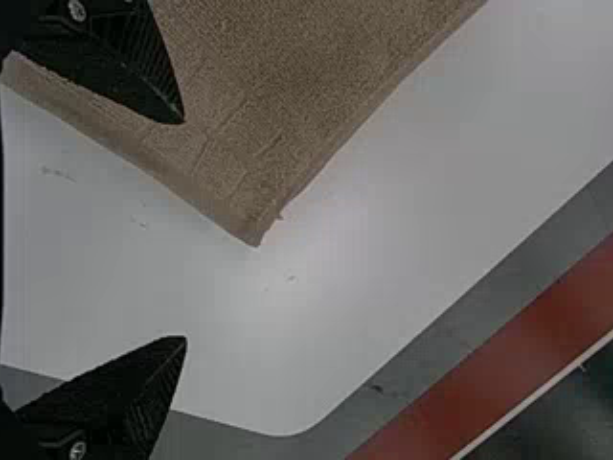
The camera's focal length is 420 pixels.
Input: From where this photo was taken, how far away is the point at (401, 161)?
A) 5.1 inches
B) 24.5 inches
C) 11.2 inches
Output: C)
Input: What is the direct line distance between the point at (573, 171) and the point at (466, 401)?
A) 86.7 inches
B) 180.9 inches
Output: A)
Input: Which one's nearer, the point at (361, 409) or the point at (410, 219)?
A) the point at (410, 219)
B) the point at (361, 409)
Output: A)
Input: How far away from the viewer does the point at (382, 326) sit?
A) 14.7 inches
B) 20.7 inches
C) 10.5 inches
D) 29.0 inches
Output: A)
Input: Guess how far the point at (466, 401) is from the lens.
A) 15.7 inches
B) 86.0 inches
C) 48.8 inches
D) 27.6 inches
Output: B)
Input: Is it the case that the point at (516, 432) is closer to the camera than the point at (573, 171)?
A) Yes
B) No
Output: B)
